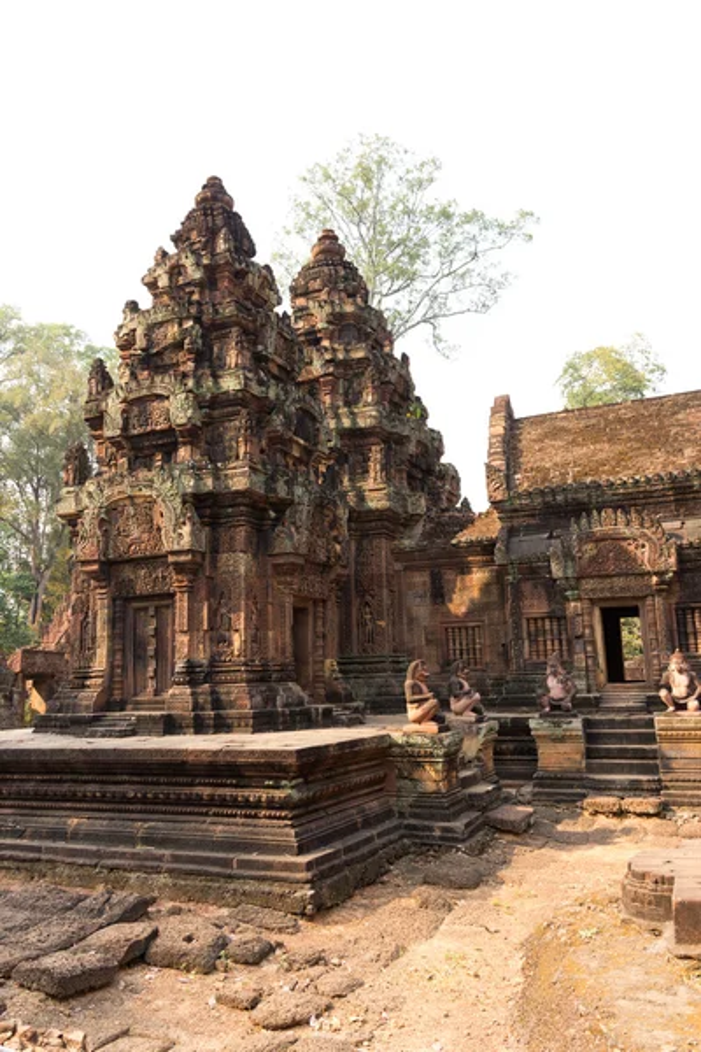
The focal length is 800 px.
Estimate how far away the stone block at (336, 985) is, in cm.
515.2
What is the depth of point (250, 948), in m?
5.633
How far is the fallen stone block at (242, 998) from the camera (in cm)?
494.9
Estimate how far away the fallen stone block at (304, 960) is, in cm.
555.1
